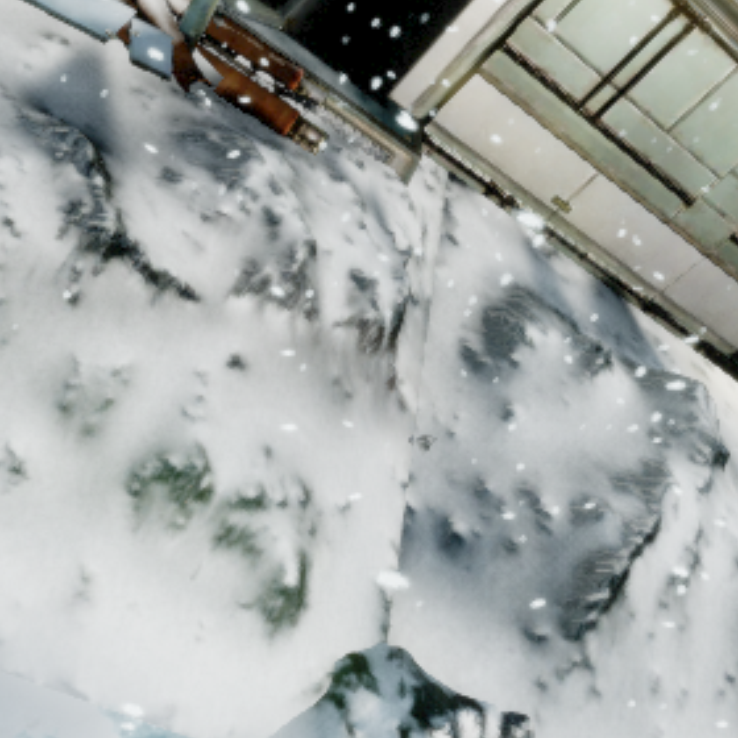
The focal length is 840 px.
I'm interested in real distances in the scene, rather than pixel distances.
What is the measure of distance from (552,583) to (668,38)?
17.0 ft

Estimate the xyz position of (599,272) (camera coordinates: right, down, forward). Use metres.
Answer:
(2.74, -1.18, 9.72)

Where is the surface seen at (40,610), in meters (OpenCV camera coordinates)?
(-1.60, 1.14, 4.62)

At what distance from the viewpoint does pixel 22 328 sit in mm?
4790

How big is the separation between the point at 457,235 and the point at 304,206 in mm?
2698

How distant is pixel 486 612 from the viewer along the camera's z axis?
20.7 ft

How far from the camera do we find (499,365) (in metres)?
7.51

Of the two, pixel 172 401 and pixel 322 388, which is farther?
pixel 322 388

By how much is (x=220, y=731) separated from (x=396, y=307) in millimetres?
2876

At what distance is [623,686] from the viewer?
21.5 ft

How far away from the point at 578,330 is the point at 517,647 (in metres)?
3.19

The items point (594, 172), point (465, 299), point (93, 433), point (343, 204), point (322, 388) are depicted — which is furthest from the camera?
point (594, 172)

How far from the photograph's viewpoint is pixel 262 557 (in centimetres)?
523

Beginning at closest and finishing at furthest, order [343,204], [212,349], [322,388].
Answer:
[212,349]
[322,388]
[343,204]

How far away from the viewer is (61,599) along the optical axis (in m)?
4.67

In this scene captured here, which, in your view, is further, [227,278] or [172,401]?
[227,278]

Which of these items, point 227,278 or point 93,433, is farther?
point 227,278

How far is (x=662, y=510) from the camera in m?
7.27

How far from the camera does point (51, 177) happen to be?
16.2 feet

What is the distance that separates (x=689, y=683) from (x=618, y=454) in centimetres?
181

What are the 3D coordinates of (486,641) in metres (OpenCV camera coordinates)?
(0.84, 1.81, 6.20)

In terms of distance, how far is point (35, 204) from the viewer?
4.86 metres

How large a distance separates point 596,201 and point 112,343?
591 centimetres
